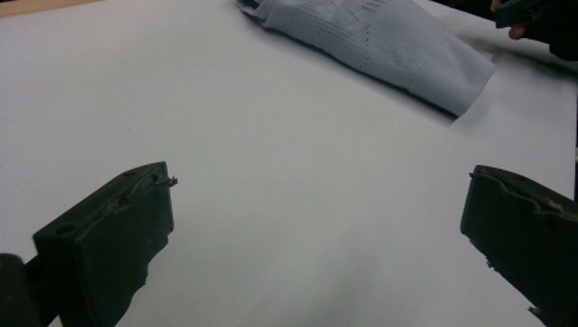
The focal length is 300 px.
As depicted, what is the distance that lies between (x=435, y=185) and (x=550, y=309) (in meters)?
0.157

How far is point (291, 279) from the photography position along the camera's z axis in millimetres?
151

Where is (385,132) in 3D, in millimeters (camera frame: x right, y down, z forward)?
(80, -26, 248)

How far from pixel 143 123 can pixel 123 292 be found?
0.571 ft

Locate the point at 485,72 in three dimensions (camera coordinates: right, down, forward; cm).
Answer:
(17.7, -8.2, 26.5)

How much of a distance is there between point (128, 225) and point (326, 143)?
0.574 feet

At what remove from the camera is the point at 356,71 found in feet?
1.036

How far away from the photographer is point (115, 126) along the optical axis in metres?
0.211

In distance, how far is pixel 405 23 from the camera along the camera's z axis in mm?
290

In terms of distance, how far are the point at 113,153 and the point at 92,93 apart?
0.075 m

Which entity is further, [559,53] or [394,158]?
[559,53]

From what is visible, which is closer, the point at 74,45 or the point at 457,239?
the point at 457,239

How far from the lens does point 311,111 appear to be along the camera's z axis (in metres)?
0.255

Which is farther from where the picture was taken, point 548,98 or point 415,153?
point 548,98

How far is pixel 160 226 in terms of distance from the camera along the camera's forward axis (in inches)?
3.28

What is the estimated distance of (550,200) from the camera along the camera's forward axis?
0.066 meters

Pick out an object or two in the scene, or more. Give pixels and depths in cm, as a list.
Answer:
- garment [381,41]: 29.3 cm

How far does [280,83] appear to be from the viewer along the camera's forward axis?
0.279 m
